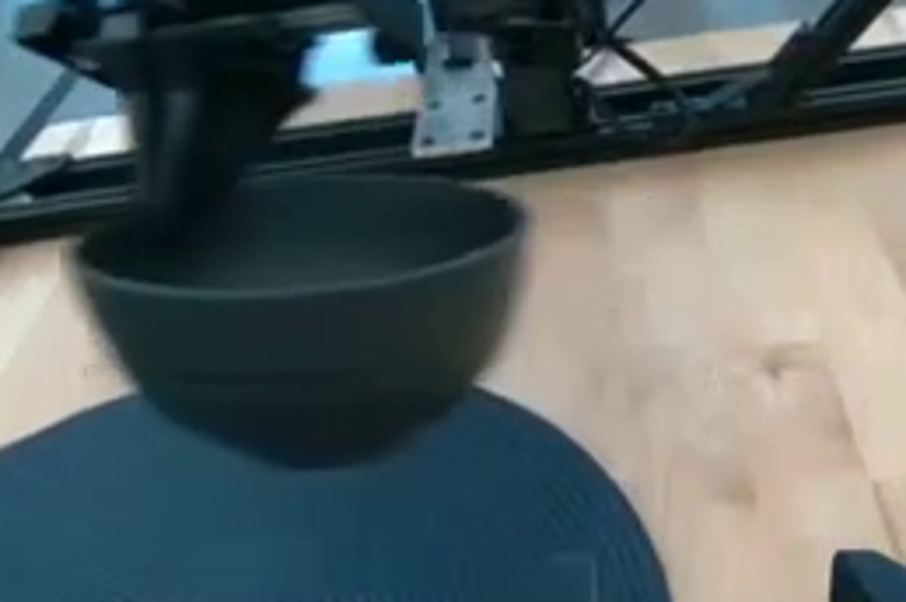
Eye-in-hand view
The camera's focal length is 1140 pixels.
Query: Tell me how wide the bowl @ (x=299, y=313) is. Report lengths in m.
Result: About 0.119m across.
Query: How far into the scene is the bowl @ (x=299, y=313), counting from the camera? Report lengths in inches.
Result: Maybe 12.2in.
